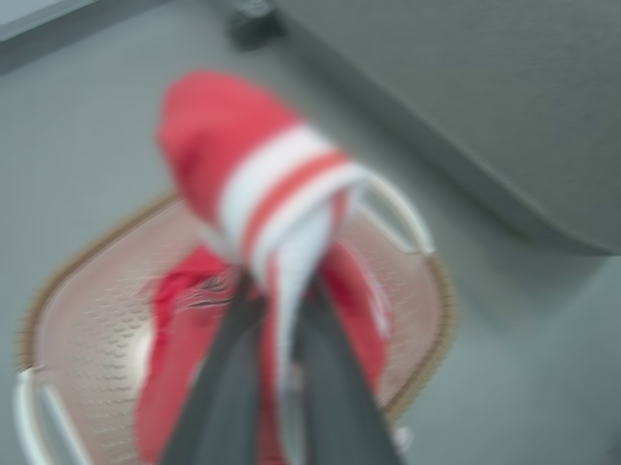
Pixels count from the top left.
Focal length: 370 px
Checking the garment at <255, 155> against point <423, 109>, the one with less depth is the garment at <255, 155>.
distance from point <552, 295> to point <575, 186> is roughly 7 in
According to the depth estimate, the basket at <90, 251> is 11 in from the camera.
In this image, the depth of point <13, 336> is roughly 15 in.
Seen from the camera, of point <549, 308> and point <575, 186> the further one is point <549, 308>.
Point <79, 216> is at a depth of 18 in.
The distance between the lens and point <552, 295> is 19 in.
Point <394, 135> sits 22 in from the camera.
